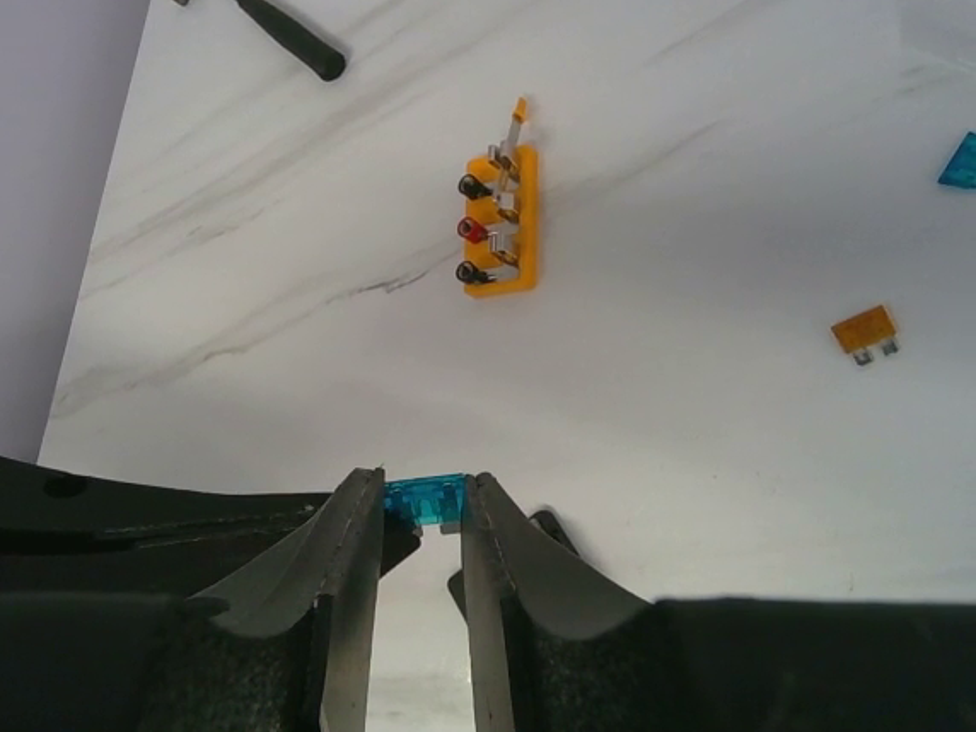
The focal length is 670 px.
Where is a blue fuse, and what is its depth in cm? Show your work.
Location: (427, 502)
Endpoints: (424, 478), (426, 524)
Span in the image = √((426 - 424)² + (524 - 478)²) = 46 px
True span ≈ 1.0 cm
Depth = focal length × true span / span in the image = 670 × 1.0 / 46 = 14.6 cm
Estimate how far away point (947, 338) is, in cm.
24.5
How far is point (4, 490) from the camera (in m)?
0.150
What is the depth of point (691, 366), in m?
0.297
